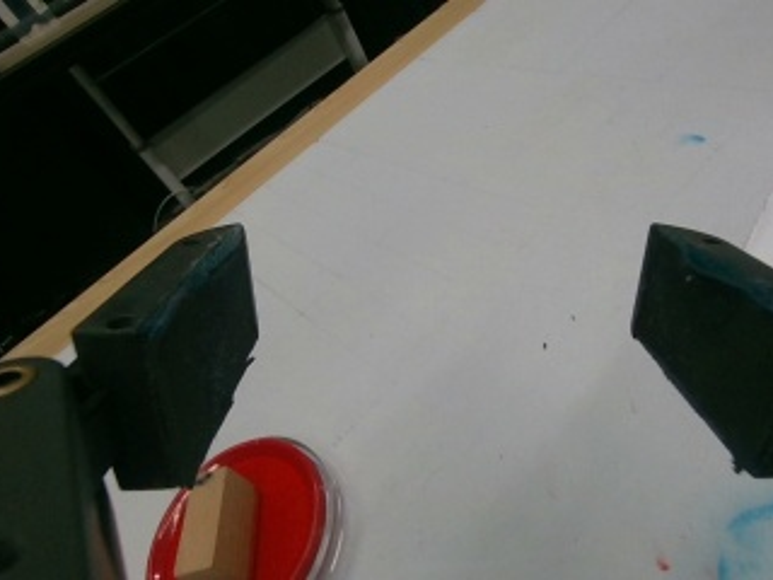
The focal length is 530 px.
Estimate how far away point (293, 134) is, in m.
0.493
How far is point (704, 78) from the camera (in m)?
0.298
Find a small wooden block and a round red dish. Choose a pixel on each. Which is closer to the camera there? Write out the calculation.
Small wooden block: pixel (216, 537), depth ≈ 17.4 cm
Round red dish: pixel (281, 465), depth ≈ 21.3 cm
Comparison: 17.4 < 21.3
Closer to the camera: small wooden block
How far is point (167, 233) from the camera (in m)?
0.459
